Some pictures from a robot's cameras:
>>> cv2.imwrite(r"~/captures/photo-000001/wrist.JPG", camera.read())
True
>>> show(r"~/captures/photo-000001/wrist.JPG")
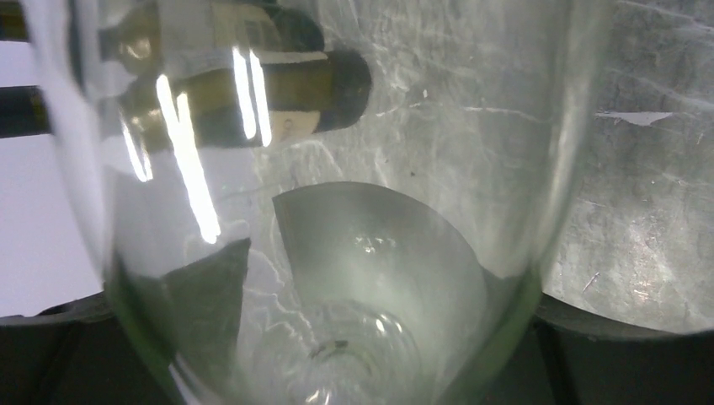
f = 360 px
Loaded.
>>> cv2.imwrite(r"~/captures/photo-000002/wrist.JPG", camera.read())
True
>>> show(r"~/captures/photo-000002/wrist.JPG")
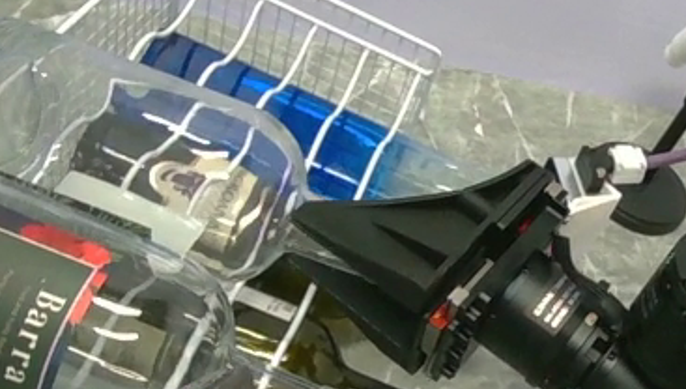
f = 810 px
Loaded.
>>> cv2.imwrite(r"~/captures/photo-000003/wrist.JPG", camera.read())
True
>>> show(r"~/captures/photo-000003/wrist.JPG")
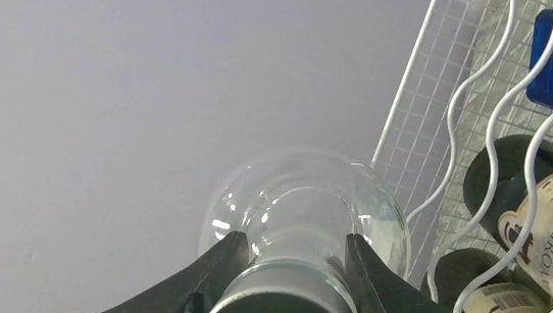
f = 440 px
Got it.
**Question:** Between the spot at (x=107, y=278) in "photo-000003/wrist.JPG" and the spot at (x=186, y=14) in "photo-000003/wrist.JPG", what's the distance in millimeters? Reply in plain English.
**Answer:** It's about 296 mm.

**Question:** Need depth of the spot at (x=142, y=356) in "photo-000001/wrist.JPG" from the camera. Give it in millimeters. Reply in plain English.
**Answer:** About 68 mm from the camera.

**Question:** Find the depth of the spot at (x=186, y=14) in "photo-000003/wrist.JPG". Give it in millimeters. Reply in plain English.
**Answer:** Approximately 503 mm.

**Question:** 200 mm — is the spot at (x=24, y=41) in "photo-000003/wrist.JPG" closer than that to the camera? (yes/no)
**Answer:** No.

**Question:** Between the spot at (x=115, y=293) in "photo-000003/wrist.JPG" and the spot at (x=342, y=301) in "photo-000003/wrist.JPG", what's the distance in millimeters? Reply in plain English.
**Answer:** My estimate is 439 mm.

